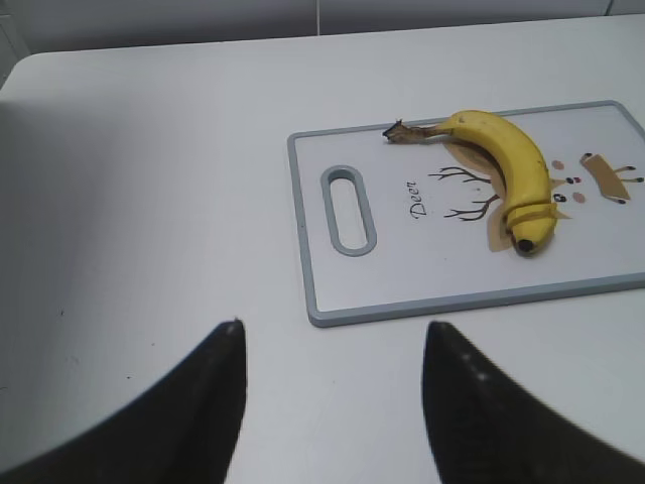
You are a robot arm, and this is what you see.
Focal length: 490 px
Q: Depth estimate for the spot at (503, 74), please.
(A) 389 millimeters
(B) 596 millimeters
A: B
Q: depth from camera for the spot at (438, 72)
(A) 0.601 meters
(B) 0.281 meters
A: A
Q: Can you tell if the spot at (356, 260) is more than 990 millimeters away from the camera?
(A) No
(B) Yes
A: A
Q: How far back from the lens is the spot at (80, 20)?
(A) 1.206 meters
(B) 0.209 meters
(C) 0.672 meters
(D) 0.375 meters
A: C
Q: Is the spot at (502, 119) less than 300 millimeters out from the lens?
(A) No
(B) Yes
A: A
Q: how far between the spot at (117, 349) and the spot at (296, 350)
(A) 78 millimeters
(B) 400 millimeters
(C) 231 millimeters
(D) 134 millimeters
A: D
